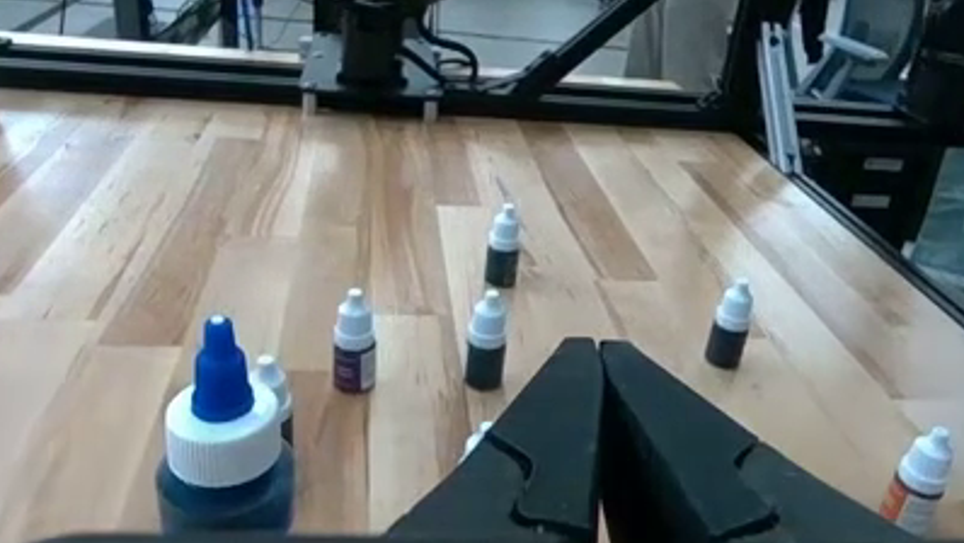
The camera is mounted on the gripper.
the small bottle at (226, 469) separation from fingertips: 12.4 centimeters.
